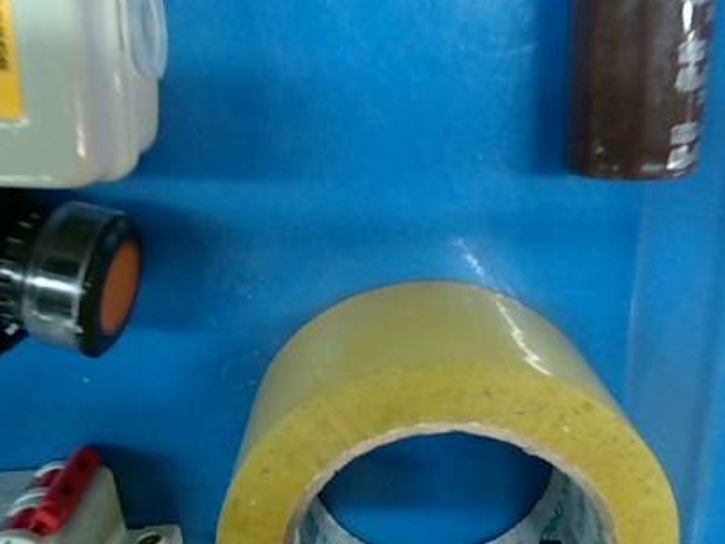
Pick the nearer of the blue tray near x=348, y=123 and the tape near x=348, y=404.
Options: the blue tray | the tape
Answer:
the tape
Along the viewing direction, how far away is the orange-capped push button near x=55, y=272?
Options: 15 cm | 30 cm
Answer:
15 cm
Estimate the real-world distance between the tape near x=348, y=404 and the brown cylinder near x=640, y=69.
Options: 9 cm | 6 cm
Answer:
9 cm
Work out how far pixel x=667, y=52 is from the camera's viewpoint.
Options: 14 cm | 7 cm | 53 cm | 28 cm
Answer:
14 cm
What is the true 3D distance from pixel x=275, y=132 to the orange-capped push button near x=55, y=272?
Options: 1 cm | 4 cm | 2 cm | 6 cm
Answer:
6 cm
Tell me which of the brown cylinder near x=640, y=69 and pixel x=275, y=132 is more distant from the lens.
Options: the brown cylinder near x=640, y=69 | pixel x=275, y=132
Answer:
pixel x=275, y=132
